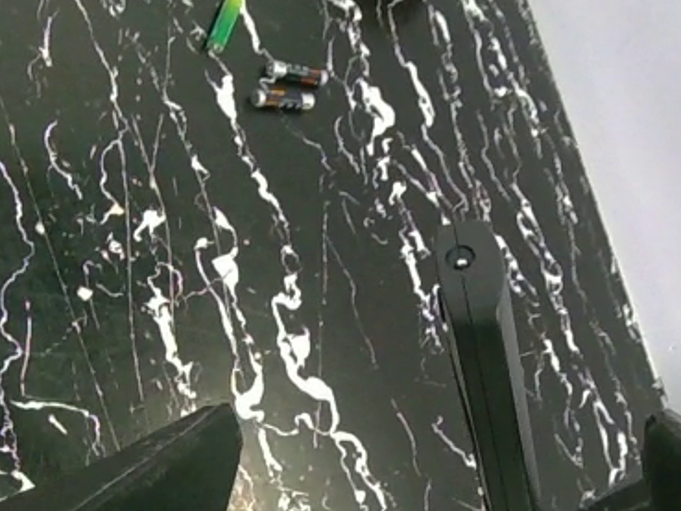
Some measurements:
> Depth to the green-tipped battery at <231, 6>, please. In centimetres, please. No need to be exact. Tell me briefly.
Roughly 44 centimeters.
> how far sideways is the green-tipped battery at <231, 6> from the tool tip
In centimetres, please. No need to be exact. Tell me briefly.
13 centimeters to the left, more or less.
